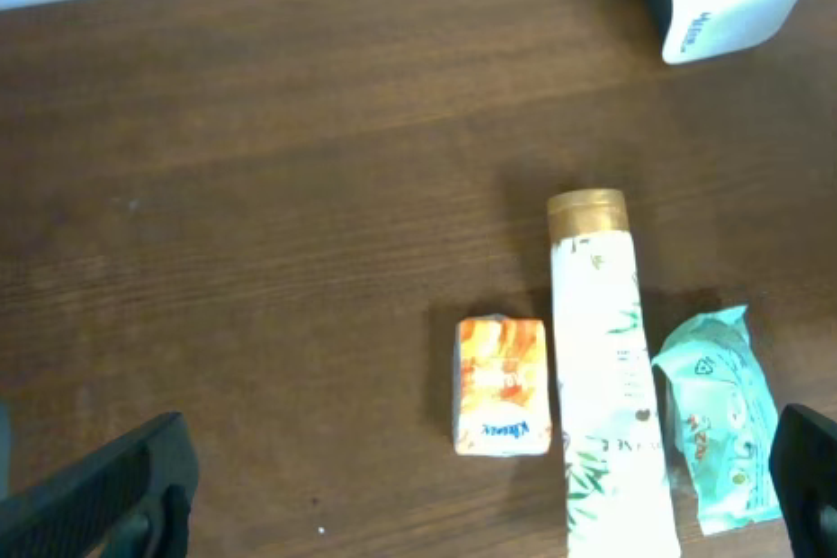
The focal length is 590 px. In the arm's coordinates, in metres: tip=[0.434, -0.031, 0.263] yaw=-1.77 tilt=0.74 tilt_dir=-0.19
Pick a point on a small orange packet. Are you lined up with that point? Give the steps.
Small orange packet: pixel (504, 425)
Going straight down, the gripper lands at: (486, 418)
Offset right in the image ≈ 0.011 m
Offset up in the image ≈ -0.004 m
Image right, in the arm's axes = (cos(yaw), sin(yaw)) = (cos(-1.77), sin(-1.77)) = (-0.198, -0.980)
Image up, in the arm's axes = (-sin(yaw), cos(yaw)) = (0.980, -0.198)
Move = offset right · image right + offset up · image up = 0.011 · (-0.198, -0.980) + (-0.004) · (0.980, -0.198) = (-0.006, -0.010) m
New position = tip + move = (0.434, -0.031) + (-0.006, -0.010) = (0.428, -0.041) m
Distance to move = √((-0.006)² + (-0.010)²) = 0.012 m
Lined up (within 0.02 m)? 0.012 < 0.02, so yes
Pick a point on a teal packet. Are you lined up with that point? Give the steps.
Teal packet: pixel (720, 422)
Going straight down, the gripper lands at: (486, 418)
Offset right in the image ≈ 0.127 m
Offset up in the image ≈ -0.001 m
Image right, in the arm's axes = (cos(yaw), sin(yaw)) = (cos(-1.77), sin(-1.77)) = (-0.198, -0.980)
Image up, in the arm's axes = (-sin(yaw), cos(yaw)) = (0.980, -0.198)
Move = offset right · image right + offset up · image up = 0.127 · (-0.198, -0.980) + (-0.001) · (0.980, -0.198) = (-0.026, -0.124) m
New position = tip + move = (0.434, -0.031) + (-0.026, -0.124) = (0.408, -0.155) m
Distance to move = √((-0.026)² + (-0.124)²) = 0.127 m
Lined up (within 0.02 m)? 0.127 ≥ 0.02, so no
